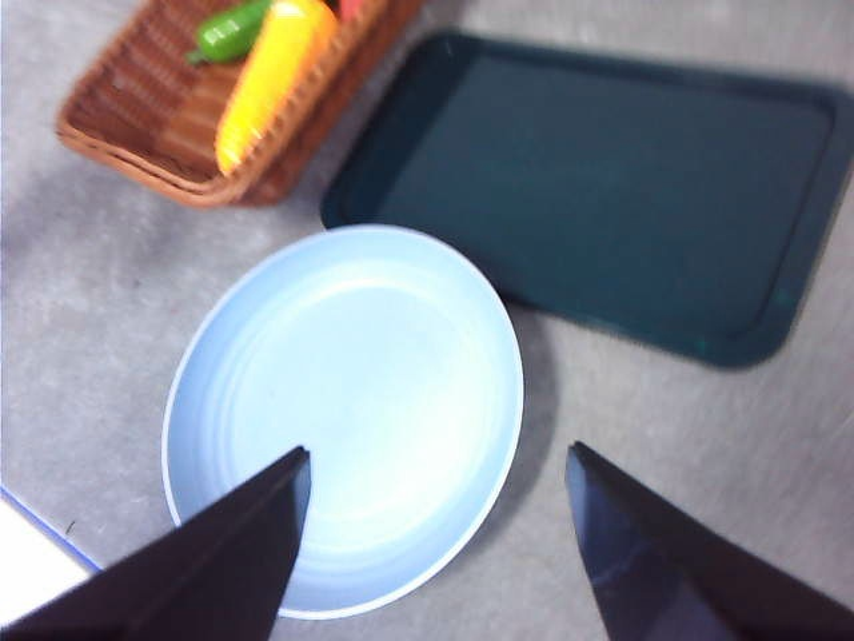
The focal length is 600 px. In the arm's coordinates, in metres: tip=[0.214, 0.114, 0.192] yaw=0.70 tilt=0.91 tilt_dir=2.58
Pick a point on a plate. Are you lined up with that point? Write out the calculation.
Plate: at (363, 347)
Where the gripper would land if lowered straight down: (576, 555)
Offset right in the picture ≈ -0.106 m
Offset up in the picture ≈ 0.112 m
Picture right, in the arm's axes = (cos(yaw), sin(yaw)) = (cos(0.70), sin(0.70)) = (0.765, 0.644)
Picture up, in the arm's axes = (-sin(yaw), cos(yaw)) = (-0.644, 0.765)
Move = offset right · picture right + offset up · picture up = -0.106 · (0.765, 0.644) + 0.112 · (-0.644, 0.765) = (-0.153, 0.017) m
Target = tip + move = (0.214, 0.114) + (-0.153, 0.017) = (0.061, 0.131) m
Length of the move = √((-0.153)² + 0.017²) = 0.154 m
Lined up (within 0.02 m)? 0.154 ≥ 0.02, so no
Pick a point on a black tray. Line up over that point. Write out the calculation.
Black tray: at (650, 203)
Where the gripper would land if lowered straight down: (576, 555)
Offset right in the picture ≈ 0.057 m
Offset up in the picture ≈ 0.169 m
Picture right, in the arm's axes = (cos(yaw), sin(yaw)) = (cos(0.70), sin(0.70)) = (0.765, 0.644)
Picture up, in the arm's axes = (-sin(yaw), cos(yaw)) = (-0.644, 0.765)
Move = offset right · picture right + offset up · picture up = 0.057 · (0.765, 0.644) + 0.169 · (-0.644, 0.765) = (-0.065, 0.166) m
Target = tip + move = (0.214, 0.114) + (-0.065, 0.166) = (0.149, 0.280) m
Length of the move = √((-0.065)² + 0.166²) = 0.178 m
Lined up before moving (within 0.02 m)? 0.178 ≥ 0.02, so no
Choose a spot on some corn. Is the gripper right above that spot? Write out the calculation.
Corn: at (298, 27)
Where the gripper would land if lowered straight down: (576, 555)
Offset right in the picture ≈ -0.141 m
Offset up in the picture ≈ 0.326 m
Picture right, in the arm's axes = (cos(yaw), sin(yaw)) = (cos(0.70), sin(0.70)) = (0.765, 0.644)
Picture up, in the arm's axes = (-sin(yaw), cos(yaw)) = (-0.644, 0.765)
Move = offset right · picture right + offset up · picture up = -0.141 · (0.765, 0.644) + 0.326 · (-0.644, 0.765) = (-0.318, 0.159) m
Target = tip + move = (0.214, 0.114) + (-0.318, 0.159) = (-0.104, 0.273) m
Length of the move = √((-0.318)² + 0.159²) = 0.356 m
Lined up (within 0.02 m)? 0.356 ≥ 0.02, so no
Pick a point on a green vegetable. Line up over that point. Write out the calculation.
Green vegetable: at (227, 36)
Where the gripper would land if lowered straight down: (576, 555)
Offset right in the picture ≈ -0.212 m
Offset up in the picture ≈ 0.362 m
Picture right, in the arm's axes = (cos(yaw), sin(yaw)) = (cos(0.70), sin(0.70)) = (0.765, 0.644)
Picture up, in the arm's axes = (-sin(yaw), cos(yaw)) = (-0.644, 0.765)
Move = offset right · picture right + offset up · picture up = -0.212 · (0.765, 0.644) + 0.362 · (-0.644, 0.765) = (-0.395, 0.140) m
Target = tip + move = (0.214, 0.114) + (-0.395, 0.140) = (-0.181, 0.254) m
Length of the move = √((-0.395)² + 0.140²) = 0.419 m
Lined up before moving (within 0.02 m)? 0.419 ≥ 0.02, so no
